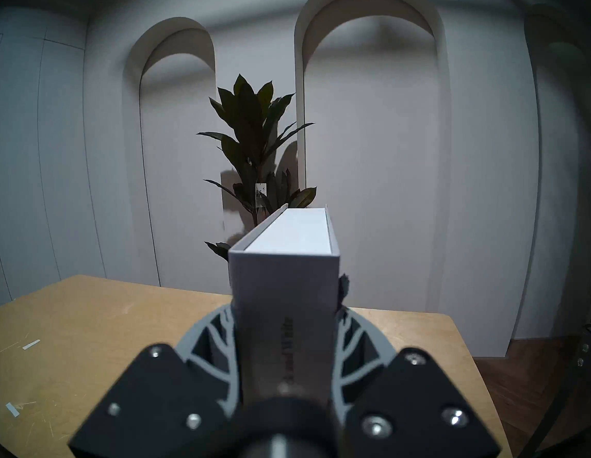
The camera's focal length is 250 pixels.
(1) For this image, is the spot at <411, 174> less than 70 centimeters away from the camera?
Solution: no
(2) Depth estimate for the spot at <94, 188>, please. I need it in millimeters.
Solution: 1777 millimeters
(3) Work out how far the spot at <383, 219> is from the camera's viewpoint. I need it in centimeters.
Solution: 153.6 centimeters
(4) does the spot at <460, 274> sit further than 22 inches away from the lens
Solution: yes
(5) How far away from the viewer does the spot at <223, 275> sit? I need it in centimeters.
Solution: 185.3 centimeters
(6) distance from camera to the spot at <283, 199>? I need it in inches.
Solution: 54.6 inches
